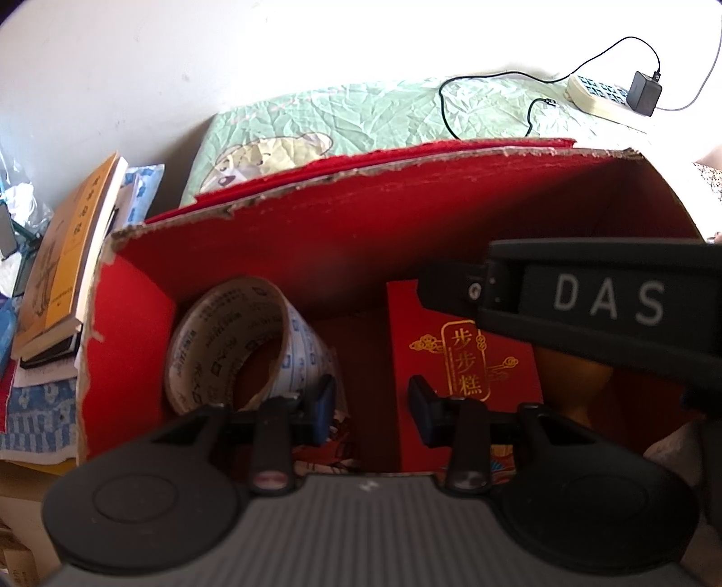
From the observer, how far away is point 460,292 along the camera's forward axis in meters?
0.109

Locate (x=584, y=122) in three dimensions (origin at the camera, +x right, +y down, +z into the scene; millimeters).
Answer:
(312, -261, 371)

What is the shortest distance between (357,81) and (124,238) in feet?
1.434

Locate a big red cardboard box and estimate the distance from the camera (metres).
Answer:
(316, 235), 0.158 metres

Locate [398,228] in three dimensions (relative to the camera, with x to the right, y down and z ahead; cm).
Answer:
(1.3, -3.6, 16.6)

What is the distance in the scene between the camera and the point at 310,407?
102 mm

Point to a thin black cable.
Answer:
[442,102]

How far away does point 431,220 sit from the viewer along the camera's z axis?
0.165 meters

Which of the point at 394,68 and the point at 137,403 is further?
the point at 394,68

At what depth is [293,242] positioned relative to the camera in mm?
159

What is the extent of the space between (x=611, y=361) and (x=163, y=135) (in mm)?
604

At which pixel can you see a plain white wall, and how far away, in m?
(136, 68), 0.304 m

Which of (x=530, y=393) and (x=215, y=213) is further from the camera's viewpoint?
(x=530, y=393)

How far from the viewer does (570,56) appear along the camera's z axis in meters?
0.392

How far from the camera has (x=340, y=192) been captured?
0.137 m

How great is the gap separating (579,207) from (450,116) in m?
0.263

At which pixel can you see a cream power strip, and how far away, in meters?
(596, 97), 0.358 meters

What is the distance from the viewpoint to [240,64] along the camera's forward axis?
36.3cm

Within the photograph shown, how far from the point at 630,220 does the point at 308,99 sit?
0.423 meters

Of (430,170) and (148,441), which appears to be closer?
(148,441)

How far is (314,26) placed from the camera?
33.8 cm
